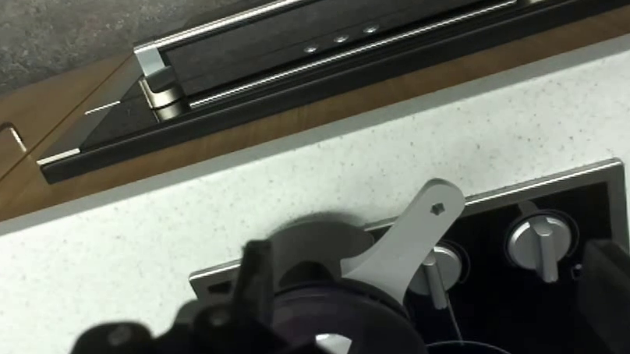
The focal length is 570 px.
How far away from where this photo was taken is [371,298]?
0.997ft

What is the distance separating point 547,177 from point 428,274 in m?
0.100

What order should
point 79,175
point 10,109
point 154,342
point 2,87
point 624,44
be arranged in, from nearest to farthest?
point 154,342 → point 624,44 → point 79,175 → point 10,109 → point 2,87

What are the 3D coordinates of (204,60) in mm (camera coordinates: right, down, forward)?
(-122, -129, 637)

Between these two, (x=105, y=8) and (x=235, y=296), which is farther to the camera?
(x=105, y=8)

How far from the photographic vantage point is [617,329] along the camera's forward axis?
14.0cm

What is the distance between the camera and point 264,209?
0.384 meters

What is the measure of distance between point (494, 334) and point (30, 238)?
34.4 cm

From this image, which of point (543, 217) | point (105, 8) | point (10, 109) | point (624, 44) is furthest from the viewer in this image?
point (105, 8)

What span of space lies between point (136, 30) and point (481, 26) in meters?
0.932

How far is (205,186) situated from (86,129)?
25.8cm

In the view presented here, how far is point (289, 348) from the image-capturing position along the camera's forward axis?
97mm

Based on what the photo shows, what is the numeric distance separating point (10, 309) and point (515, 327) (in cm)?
37.7

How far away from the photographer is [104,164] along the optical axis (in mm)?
519

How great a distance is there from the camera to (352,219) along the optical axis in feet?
1.276

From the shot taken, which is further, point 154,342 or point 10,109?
point 10,109

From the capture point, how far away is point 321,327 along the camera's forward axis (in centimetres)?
30.1

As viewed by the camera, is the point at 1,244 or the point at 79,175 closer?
the point at 1,244

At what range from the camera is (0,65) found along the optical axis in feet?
4.177

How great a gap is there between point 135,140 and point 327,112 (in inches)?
6.99

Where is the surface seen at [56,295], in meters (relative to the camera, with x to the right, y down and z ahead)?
(-0.189, 0.087, 0.417)

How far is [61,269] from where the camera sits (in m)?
0.407

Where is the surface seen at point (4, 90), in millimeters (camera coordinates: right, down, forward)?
(-705, -197, 1300)
